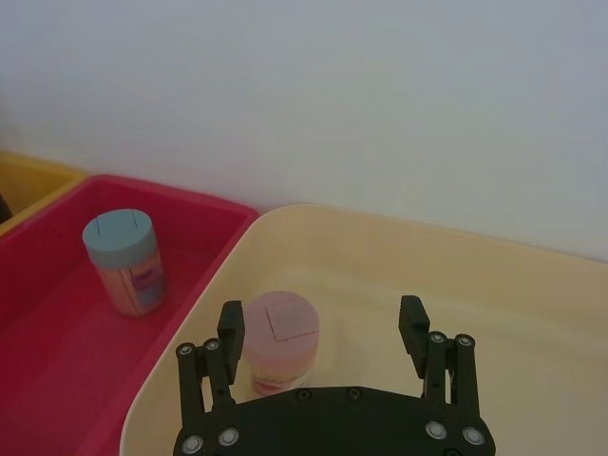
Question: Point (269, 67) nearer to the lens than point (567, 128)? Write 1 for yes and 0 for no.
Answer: 0

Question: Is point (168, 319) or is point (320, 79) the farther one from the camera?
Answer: point (168, 319)

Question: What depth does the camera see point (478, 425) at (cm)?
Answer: ~10.3 centimetres

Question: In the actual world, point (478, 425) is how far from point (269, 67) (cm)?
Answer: ~25.5 centimetres

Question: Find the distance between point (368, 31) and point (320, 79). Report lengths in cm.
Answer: ~4.6 centimetres

